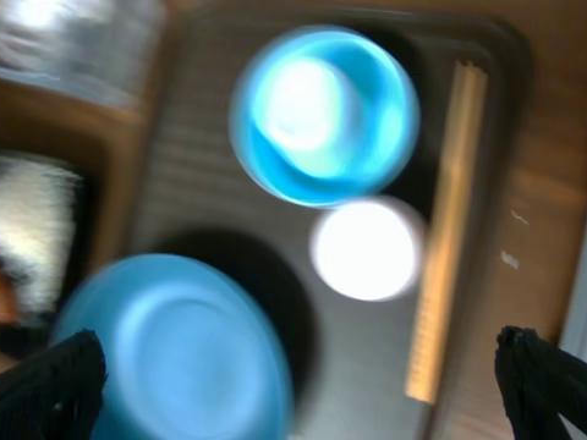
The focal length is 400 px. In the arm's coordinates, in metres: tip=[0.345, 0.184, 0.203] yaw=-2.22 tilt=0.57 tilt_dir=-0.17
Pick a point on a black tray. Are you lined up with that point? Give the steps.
Black tray: at (209, 218)
Where the gripper would land: (359, 297)
Error right in the picture ≈ -0.135 m
Error up in the picture ≈ 0.051 m
Picture right, in the arm's axes = (cos(yaw), sin(yaw)) = (cos(-2.22), sin(-2.22)) = (-0.605, -0.797)
Picture up, in the arm's axes = (-sin(yaw), cos(yaw)) = (0.797, -0.605)
Move = error right × picture right + error up × picture up = -0.135 × (-0.605, -0.797) + 0.051 × (0.797, -0.605) = (0.122, 0.077) m
Goal = tip + move = (0.345, 0.184) + (0.122, 0.077) = (0.467, 0.261) m
Length of the move = √(0.122² + 0.077²) = 0.144 m
Lined up (within 0.02 m)? 0.144 ≥ 0.02, so no
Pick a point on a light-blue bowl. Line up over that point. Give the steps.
Light-blue bowl: at (334, 44)
Where the gripper would land: (359, 297)
Error right in the picture ≈ -0.018 m
Error up in the picture ≈ 0.163 m
Picture right, in the arm's axes = (cos(yaw), sin(yaw)) = (cos(-2.22), sin(-2.22)) = (-0.605, -0.797)
Picture up, in the arm's axes = (-sin(yaw), cos(yaw)) = (0.797, -0.605)
Move = error right × picture right + error up × picture up = -0.018 × (-0.605, -0.797) + 0.163 × (0.797, -0.605) = (0.141, -0.084) m
Goal = tip + move = (0.345, 0.184) + (0.141, -0.084) = (0.486, 0.100) m
Length of the move = √(0.141² + (-0.084)²) = 0.164 m
Lined up before moving (within 0.02 m)? 0.164 ≥ 0.02, so no
